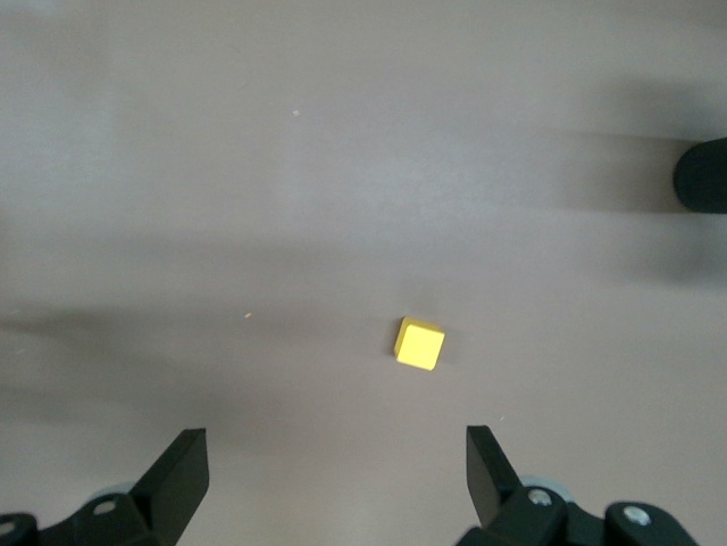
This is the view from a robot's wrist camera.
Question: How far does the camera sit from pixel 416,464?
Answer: About 644 millimetres

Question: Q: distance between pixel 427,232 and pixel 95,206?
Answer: About 441 millimetres

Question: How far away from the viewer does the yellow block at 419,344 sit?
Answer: About 565 millimetres

